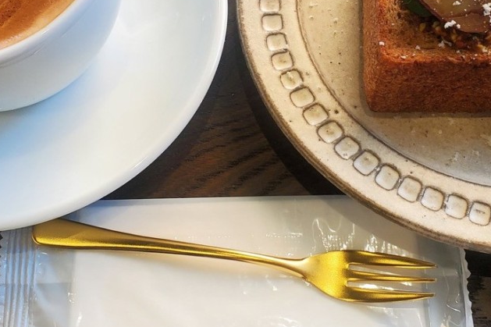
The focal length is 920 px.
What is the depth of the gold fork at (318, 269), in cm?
30.5
